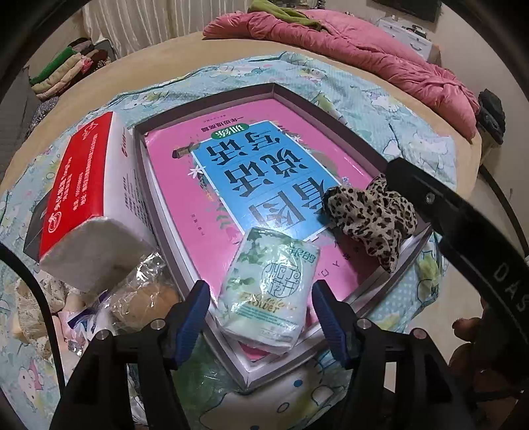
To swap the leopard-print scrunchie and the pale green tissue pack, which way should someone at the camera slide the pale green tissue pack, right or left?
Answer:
Right
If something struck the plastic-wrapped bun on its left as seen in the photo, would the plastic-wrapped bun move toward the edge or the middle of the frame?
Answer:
The middle
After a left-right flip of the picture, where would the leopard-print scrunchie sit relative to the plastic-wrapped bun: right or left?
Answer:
Left
